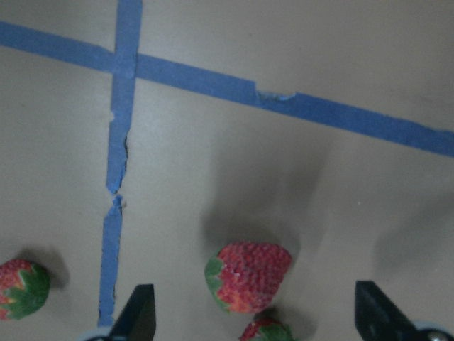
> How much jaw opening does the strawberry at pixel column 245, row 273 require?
~34 mm
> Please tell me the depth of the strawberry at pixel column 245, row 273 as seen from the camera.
~139 mm
